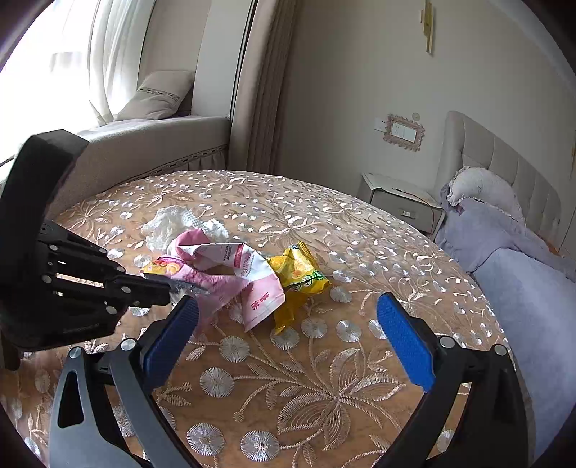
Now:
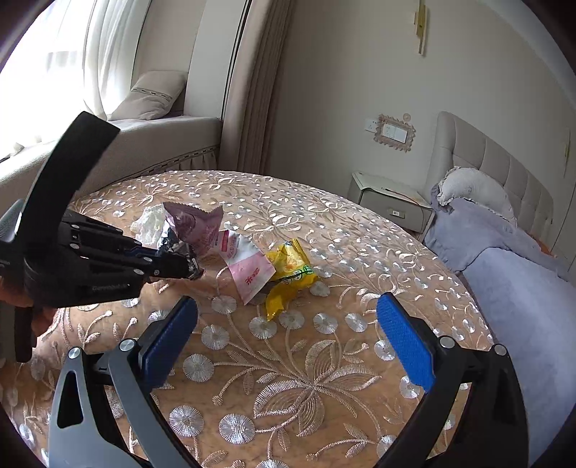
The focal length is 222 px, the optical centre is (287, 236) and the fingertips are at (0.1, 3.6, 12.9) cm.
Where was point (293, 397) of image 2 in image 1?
[319, 410]
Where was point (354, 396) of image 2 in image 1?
[379, 407]
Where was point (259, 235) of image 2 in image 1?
[276, 237]
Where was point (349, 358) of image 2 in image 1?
[373, 367]
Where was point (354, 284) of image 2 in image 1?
[375, 289]
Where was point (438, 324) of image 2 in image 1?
[458, 329]
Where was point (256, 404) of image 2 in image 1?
[280, 420]
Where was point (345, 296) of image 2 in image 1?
[367, 301]
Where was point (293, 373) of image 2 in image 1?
[318, 385]
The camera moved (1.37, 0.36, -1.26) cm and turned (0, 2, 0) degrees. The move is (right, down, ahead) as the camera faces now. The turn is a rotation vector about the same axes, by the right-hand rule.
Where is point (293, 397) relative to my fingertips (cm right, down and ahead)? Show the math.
Match in image 1: (319, 410)
Lens distortion: too large to triangulate
Depth ≈ 13.5 cm
Right of the camera ≈ 0.5 cm
Down from the camera ≈ 12.2 cm
From the fingertips = (right, down, depth) - fingertips = (0.5, 12.2, 13.5) - (0.1, 3.6, 12.9) = (0.4, 8.6, 0.6) cm
Would closing now pinch that exact spot? no
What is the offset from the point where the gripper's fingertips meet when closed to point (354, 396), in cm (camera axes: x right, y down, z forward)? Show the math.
Match in image 1: (379, 407)
Lens distortion: too large to triangulate
Depth ≈ 13.9 cm
Right of the camera ≈ 5.4 cm
Down from the camera ≈ 13.1 cm
From the fingertips = (right, down, depth) - fingertips = (5.4, 13.1, 13.9) - (0.1, 3.6, 12.9) = (5.3, 9.5, 1.0) cm
Would closing now pinch that exact spot? no
